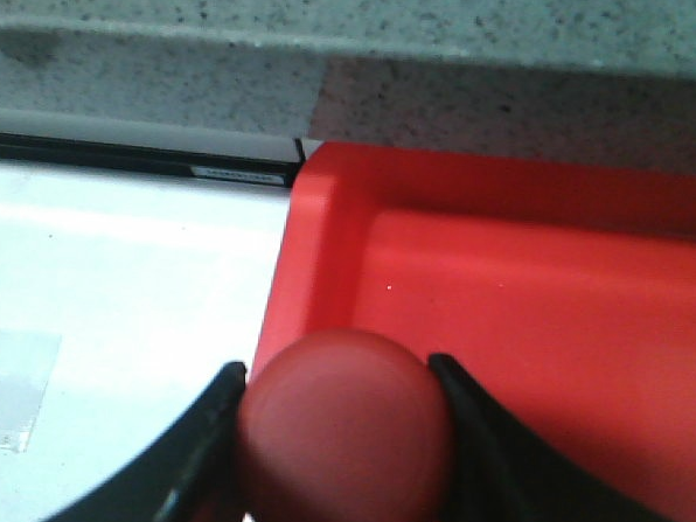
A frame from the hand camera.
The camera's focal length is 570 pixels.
Q1. Please compute the straight-line distance between the surface at 155,53 and the red button located at 342,436. In centimetres, please.
A1. As the crow flies, the surface at 155,53 to the red button located at 342,436 is 10.6 cm.

Q2. How far does the surface at 46,83 sit from the surface at 90,510, in centimetres?
A2. Measured point to point, the surface at 90,510 and the surface at 46,83 are 14.1 cm apart.

Q3. How far is the red button located at 342,436 from where the picture was taken, in centimetres?
A3. The red button located at 342,436 sits 9.0 cm from the camera.

Q4. For this image, determine the depth of the surface at 46,83. In centimetres, please.
A4. In this image, the depth of the surface at 46,83 is roughly 16.7 cm.

